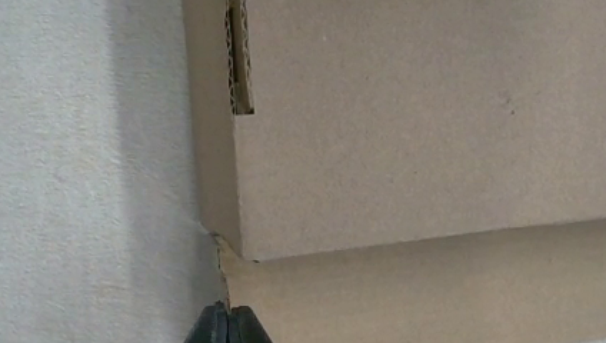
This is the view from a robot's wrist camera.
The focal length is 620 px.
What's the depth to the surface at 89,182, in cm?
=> roughly 16.7 cm
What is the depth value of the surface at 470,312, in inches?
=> roughly 8.0 in
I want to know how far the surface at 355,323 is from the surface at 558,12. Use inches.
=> roughly 4.0 in
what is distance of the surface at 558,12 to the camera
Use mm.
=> roughly 147 mm
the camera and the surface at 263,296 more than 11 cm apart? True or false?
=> true
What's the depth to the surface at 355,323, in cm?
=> roughly 19.0 cm
